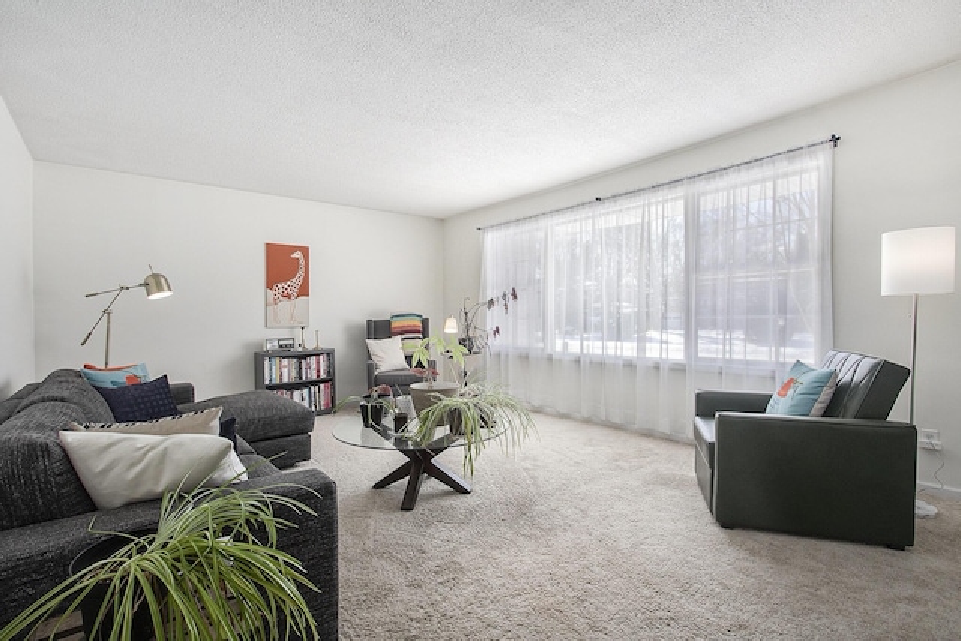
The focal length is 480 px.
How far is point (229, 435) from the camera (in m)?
2.02
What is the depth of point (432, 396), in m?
2.94
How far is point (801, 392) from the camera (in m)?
2.44
